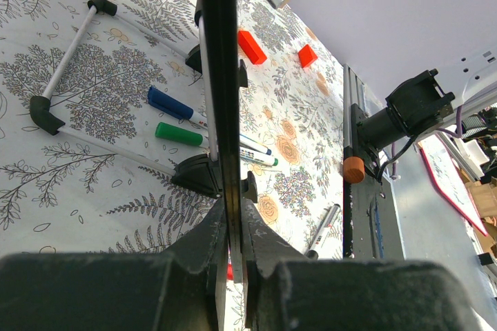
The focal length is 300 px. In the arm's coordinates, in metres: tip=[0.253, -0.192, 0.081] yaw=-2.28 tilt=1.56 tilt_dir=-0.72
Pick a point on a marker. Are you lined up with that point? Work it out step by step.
Marker: pixel (250, 154)
Where the gripper would land, going straight down: (164, 253)
Gap right in the image: about 0.069 m
Gap up in the image: about 0.118 m
Image right, in the arm's axes = (cos(yaw), sin(yaw)) = (cos(-2.28), sin(-2.28)) = (-0.651, -0.759)
Image up, in the arm's axes = (-sin(yaw), cos(yaw)) = (0.759, -0.651)
Move = gap right * image right + gap up * image up = 0.069 * (-0.651, -0.759) + 0.118 * (0.759, -0.651) = (0.045, -0.129) m
New position = tip + move = (0.253, -0.192) + (0.045, -0.129) = (0.298, -0.321) m
Distance to move = sqrt(0.045^2 + (-0.129)^2) = 0.137 m
Lined up (within 0.02 m)? 0.137 >= 0.02, so no
